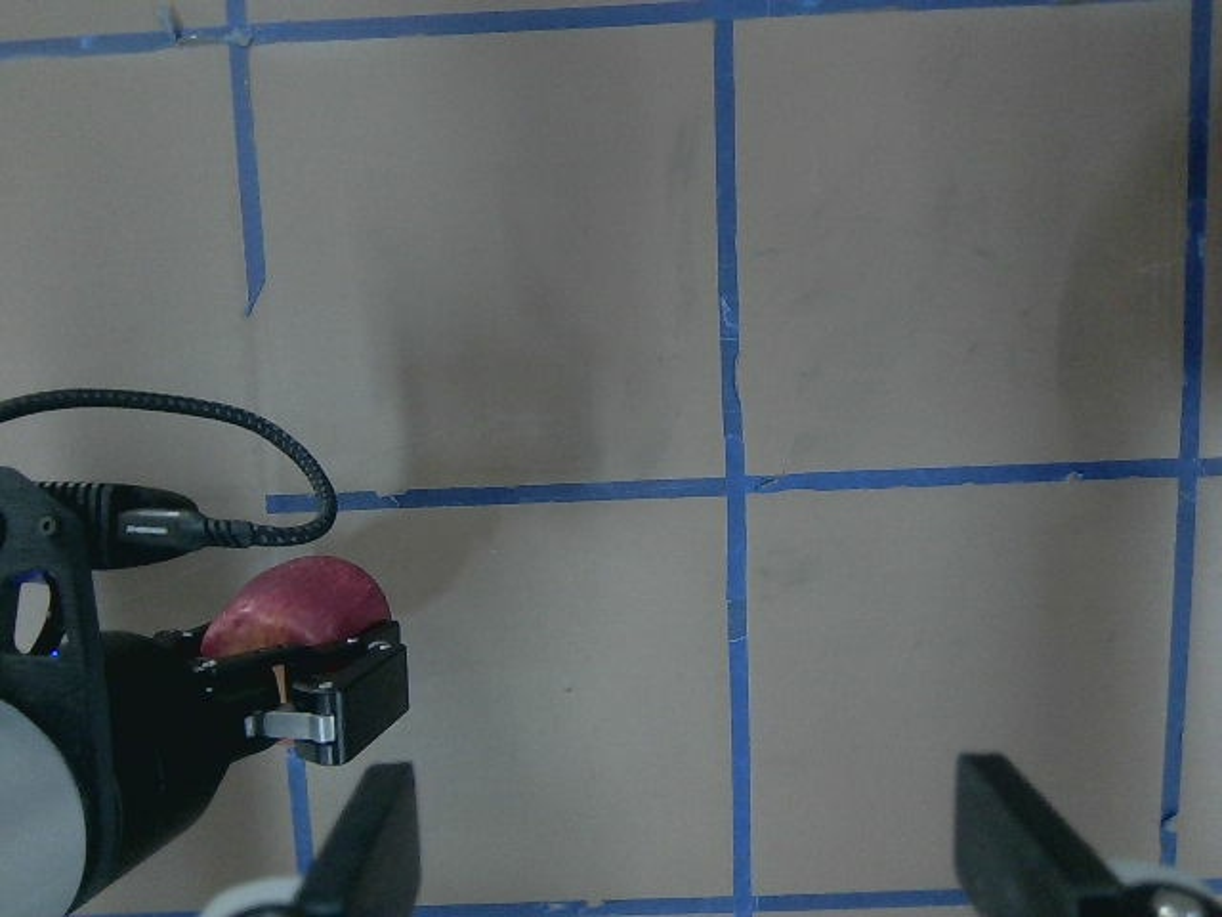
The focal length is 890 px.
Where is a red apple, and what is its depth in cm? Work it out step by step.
Pixel: (312, 600)
Edge pixels: (216, 619), (379, 587)
Span in pixels = √((379 − 216)² + (619 − 587)²) = 166 px
True span ≈ 6.9 cm
Depth = focal length × true span / span in pixels = 890 × 6.9 / 166 = 37.0 cm
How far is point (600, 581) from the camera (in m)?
0.48
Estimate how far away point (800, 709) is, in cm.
48.3
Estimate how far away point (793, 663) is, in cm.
48.0
